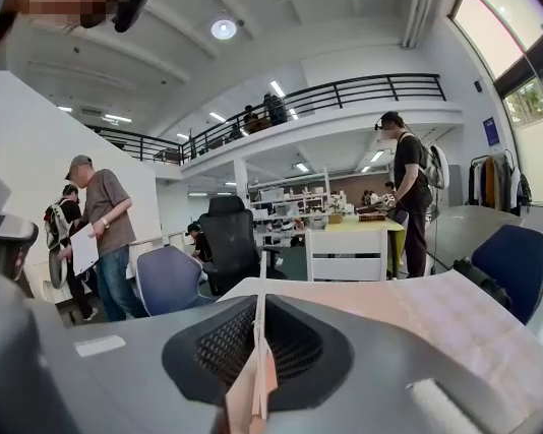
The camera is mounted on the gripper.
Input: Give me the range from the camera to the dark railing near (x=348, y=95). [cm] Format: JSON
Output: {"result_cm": 270.1}
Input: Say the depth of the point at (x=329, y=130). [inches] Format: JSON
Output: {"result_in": 110.4}
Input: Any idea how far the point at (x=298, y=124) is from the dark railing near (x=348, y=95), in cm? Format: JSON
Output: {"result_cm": 138.1}
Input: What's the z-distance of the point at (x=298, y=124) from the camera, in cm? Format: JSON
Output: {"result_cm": 294.6}
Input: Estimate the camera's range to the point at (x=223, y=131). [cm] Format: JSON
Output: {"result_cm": 452.9}
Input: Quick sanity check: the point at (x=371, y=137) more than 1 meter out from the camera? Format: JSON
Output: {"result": true}
